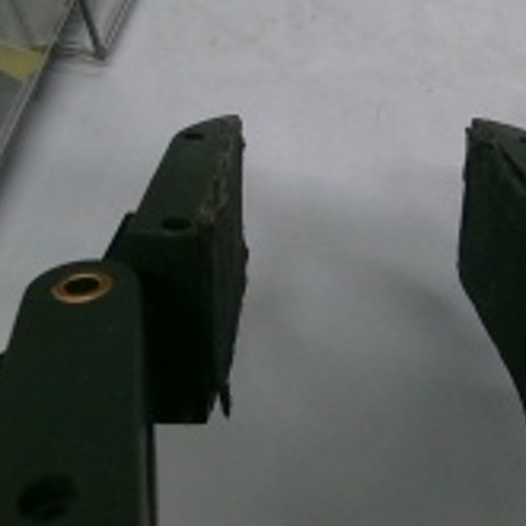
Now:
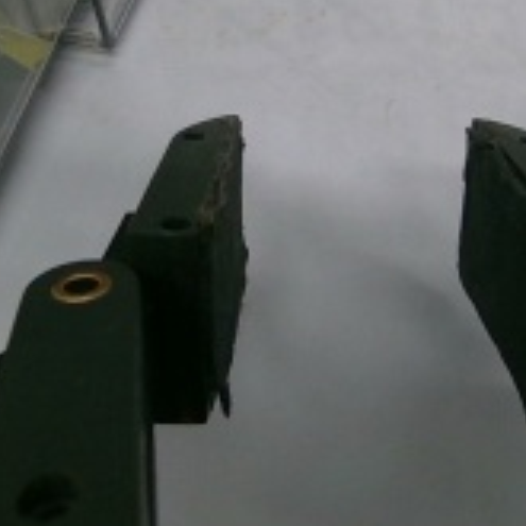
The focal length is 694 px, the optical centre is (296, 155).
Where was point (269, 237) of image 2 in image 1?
[267, 239]
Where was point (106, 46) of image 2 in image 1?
[99, 57]
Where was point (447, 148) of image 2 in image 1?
[440, 150]
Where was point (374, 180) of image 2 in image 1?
[365, 184]
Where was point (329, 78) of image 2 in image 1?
[320, 83]
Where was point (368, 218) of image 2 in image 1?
[359, 222]
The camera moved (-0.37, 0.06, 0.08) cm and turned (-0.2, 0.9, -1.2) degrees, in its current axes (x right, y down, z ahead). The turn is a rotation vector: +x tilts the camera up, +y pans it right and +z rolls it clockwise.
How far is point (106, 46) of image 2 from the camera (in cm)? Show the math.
Match in image 1: (99, 57)
Lens distortion: small
With the camera's turn undone = (99, 57) rotated by (0.2, -0.9, 1.2) degrees = (89, 50)
Parallax in x = 89 - 106 = -17 px
Pixels from centre = 89 - 296 = -207 px
Depth = (focal length · move right - pixels from centre · move ahead) / parallax = (694 · (-0.37) - (-207) · 0.08) / (-17) = (-256.78 - (-16.56)) / (-17) = -240.22 / (-17) = 14.1 cm
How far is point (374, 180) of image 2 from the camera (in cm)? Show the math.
Match in image 1: (365, 184)
Lens distortion: small
With the camera's turn undone = (365, 184) rotated by (0.2, -0.9, 1.2) degrees = (353, 183)
Parallax in x = 353 - 374 = -21 px
Pixels from centre = 353 - 296 = 57 px
Depth = (focal length · move right - pixels from centre · move ahead) / parallax = (694 · (-0.37) - 57 · 0.08) / (-21) = (-256.78 - 4.56) / (-21) = -261.34 / (-21) = 12.4 cm
